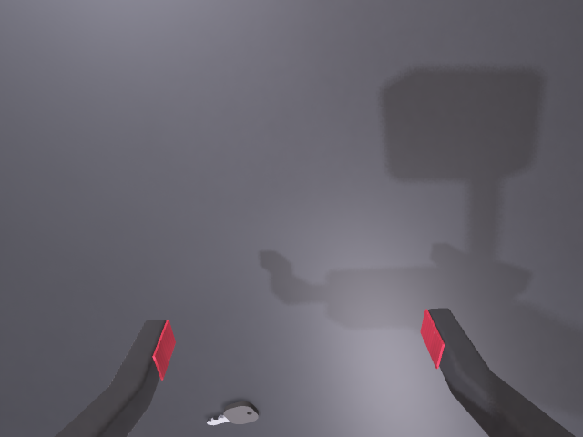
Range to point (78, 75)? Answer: 5.5 inches
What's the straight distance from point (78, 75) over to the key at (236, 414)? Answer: 10.1 inches
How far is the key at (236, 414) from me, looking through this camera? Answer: 10.8 inches
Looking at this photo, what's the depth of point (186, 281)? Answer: 7.9 inches
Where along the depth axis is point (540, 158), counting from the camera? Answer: 6.5 inches
